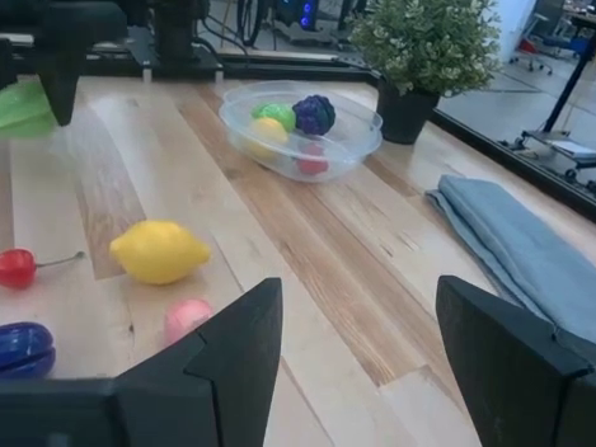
The width of the lemon at 158,250 is 4.5 centimeters.
The distance from the small red bumpy fruit at 313,166 to the lemon at 158,250 is 20.0 centimeters.
Of the small red bumpy fruit at 313,166 and the lemon at 158,250, the one nearer the lens is the lemon.
